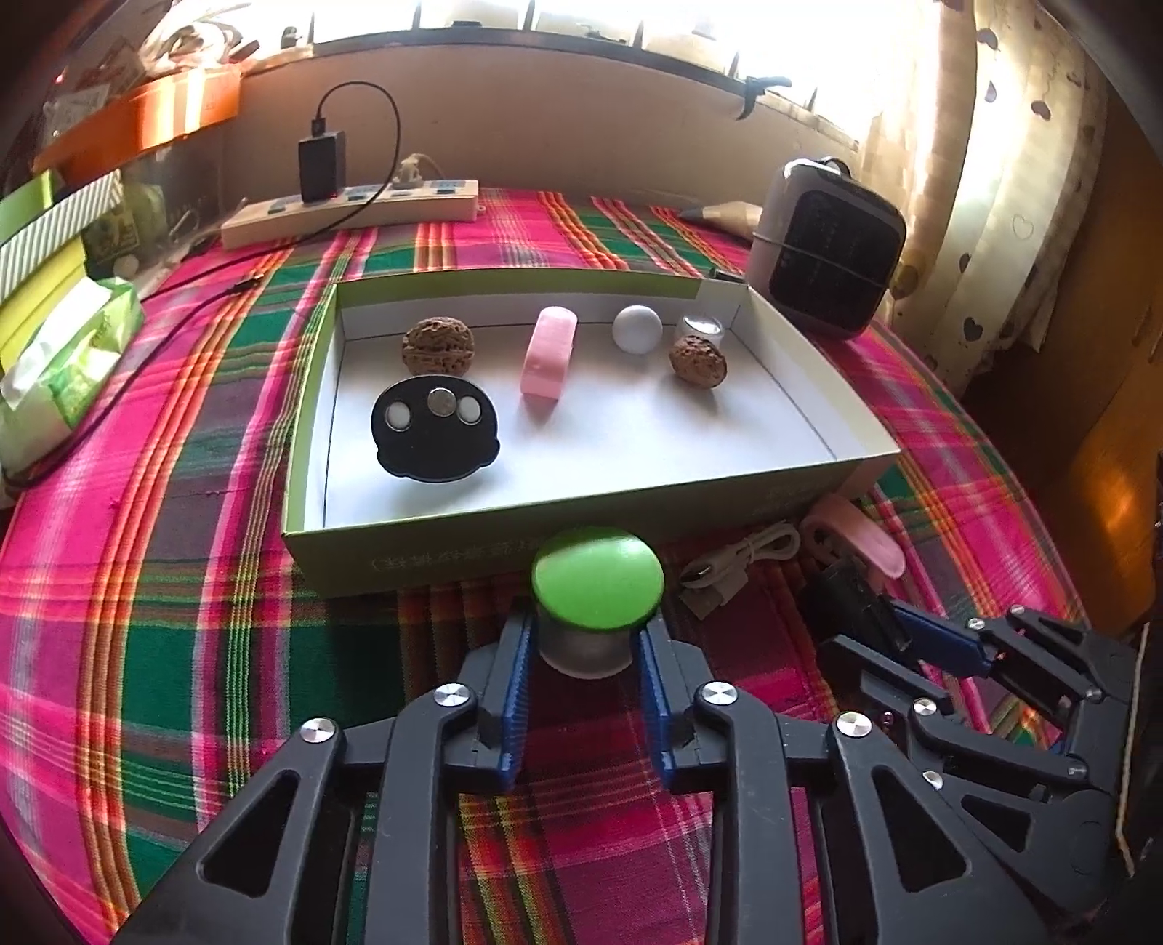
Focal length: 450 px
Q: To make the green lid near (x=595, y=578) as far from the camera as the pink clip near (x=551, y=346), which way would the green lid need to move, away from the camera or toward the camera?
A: Away from the camera
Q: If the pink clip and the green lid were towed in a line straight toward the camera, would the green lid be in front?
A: Yes
